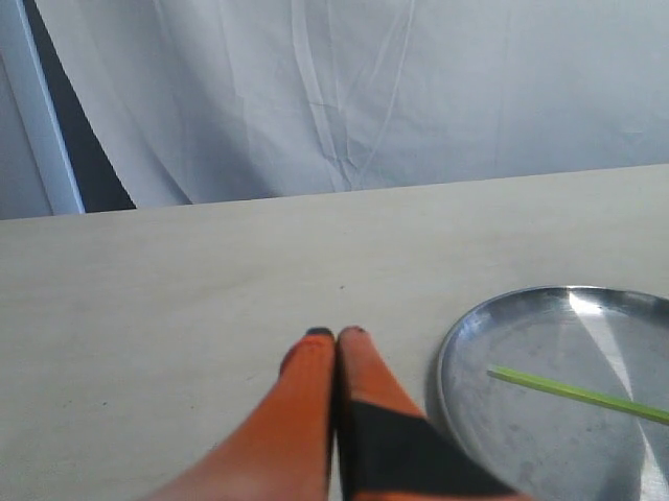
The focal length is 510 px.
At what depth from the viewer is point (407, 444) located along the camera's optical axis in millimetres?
72

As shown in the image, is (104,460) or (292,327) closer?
(104,460)

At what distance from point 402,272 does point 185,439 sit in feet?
0.808

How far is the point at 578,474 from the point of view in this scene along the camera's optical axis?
0.977 feet

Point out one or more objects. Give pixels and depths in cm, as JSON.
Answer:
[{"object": "stick", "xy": [575, 391], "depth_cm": 35.2}, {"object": "plate", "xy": [460, 346], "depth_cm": 38.3}]

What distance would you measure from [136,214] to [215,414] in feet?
1.191

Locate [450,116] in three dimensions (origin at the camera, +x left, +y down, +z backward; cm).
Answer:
(-17.3, -16.4, -76.1)

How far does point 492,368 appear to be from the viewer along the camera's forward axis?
0.371 m

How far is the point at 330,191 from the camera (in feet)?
2.621

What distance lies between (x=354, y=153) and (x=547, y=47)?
304 mm

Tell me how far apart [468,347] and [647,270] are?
0.219 meters

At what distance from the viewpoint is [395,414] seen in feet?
0.263

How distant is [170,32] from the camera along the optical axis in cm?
67.7

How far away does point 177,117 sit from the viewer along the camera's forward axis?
0.730 meters

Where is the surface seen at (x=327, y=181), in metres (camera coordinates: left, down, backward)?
(0.008, -0.071, -0.790)

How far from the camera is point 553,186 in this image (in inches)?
26.03

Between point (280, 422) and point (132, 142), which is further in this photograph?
point (132, 142)

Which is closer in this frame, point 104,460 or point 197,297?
point 104,460
